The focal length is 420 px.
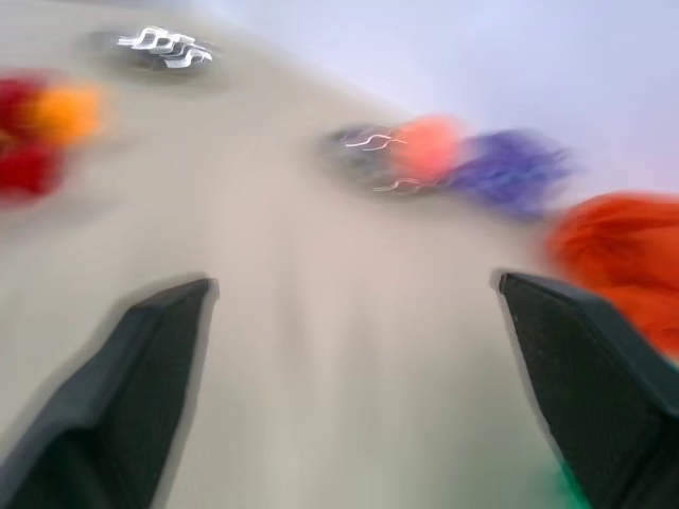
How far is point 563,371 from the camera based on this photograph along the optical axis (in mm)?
74

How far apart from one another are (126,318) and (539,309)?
76 millimetres

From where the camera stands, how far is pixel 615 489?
0.206 feet

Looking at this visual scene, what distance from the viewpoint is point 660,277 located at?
37.0cm

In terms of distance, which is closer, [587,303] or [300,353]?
[587,303]

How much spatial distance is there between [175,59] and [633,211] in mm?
550

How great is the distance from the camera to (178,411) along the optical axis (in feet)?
0.250

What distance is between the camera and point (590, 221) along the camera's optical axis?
40.3 centimetres

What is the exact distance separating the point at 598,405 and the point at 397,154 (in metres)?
0.396

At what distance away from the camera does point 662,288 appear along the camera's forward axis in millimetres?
366

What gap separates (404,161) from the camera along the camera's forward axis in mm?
434

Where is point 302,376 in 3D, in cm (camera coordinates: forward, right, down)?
(23.0, -1.7, 6.8)

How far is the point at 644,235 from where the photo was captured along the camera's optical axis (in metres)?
0.387

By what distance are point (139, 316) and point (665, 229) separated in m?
0.454

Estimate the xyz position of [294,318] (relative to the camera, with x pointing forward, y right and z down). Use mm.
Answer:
(263, -24, 41)

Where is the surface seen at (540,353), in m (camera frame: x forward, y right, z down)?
(0.082, 0.041, 0.020)

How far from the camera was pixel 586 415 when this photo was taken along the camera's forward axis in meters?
0.068

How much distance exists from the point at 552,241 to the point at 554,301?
0.385 metres

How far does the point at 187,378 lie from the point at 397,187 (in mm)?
392
